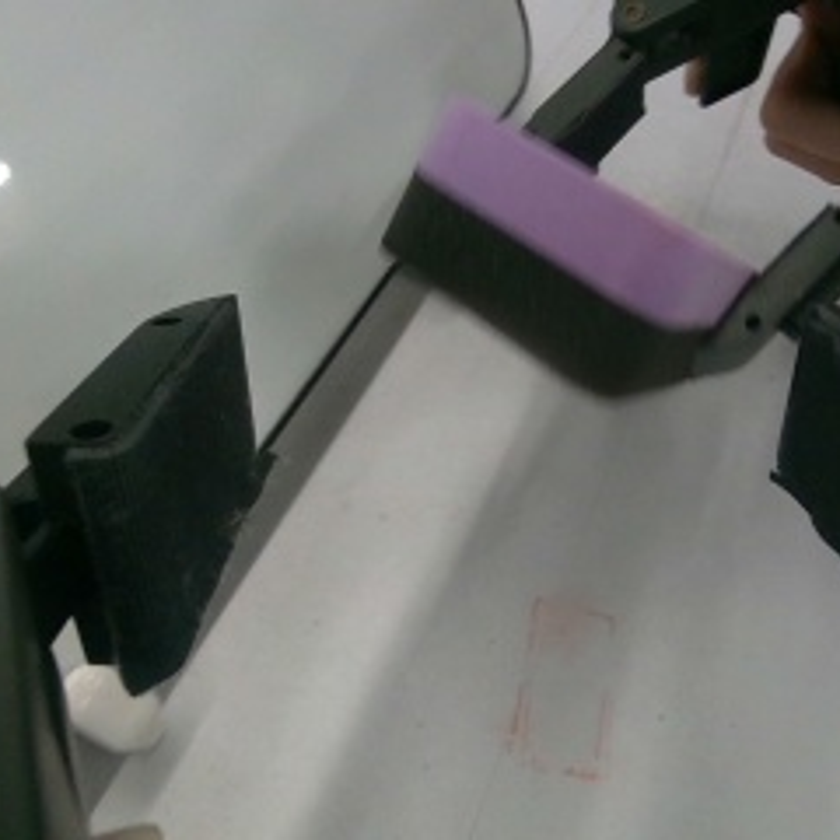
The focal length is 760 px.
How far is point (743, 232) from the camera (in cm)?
32.6
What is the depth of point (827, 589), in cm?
23.8
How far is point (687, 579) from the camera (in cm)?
23.0
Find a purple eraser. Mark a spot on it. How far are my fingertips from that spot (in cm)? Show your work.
Where the fingertips would meet: at (506, 387), depth: about 10.8 cm
Purple eraser: at (624, 250), depth: about 12.8 cm
Forward = object depth - fingertip depth = 12.8 - 10.8 = 2.0 cm
Right of the fingertips: about 2.1 cm
Down from the fingertips: about -2.4 cm
Straight-line distance = sqrt(forward^2 + right^2 + down^2) = sqrt(2.0^2 + 2.1^2 + (-2.4)^2) = 3.8 cm
